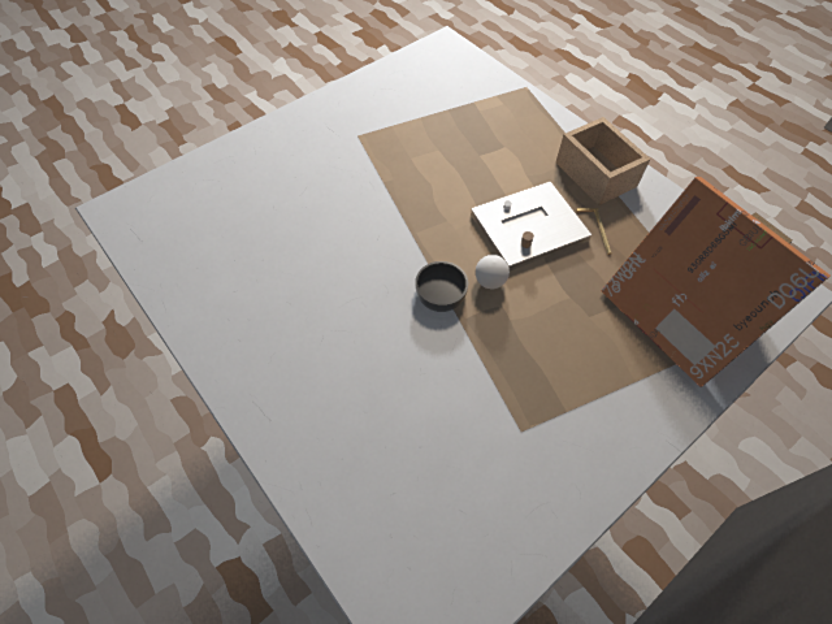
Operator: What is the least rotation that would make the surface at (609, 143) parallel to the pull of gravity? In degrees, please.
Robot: 0 deg
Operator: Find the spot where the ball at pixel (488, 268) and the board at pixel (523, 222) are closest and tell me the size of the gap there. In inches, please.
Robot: 0.3 in
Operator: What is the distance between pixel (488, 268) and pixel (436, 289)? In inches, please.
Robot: 2.8 in
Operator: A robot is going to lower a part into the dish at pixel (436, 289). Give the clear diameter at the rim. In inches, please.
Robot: 2.4 in
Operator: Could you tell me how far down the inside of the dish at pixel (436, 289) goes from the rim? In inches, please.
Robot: 0.7 in
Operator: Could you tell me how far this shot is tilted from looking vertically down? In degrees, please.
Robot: 32 deg
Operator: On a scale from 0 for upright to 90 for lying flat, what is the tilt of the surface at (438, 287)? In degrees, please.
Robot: 90 deg
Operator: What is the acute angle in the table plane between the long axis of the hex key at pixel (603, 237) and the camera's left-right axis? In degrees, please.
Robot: 86 deg
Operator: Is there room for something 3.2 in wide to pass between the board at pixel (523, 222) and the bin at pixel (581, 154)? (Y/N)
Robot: N
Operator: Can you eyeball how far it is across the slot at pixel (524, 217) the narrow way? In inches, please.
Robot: 0.8 in
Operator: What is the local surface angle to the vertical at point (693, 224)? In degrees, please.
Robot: 28 deg
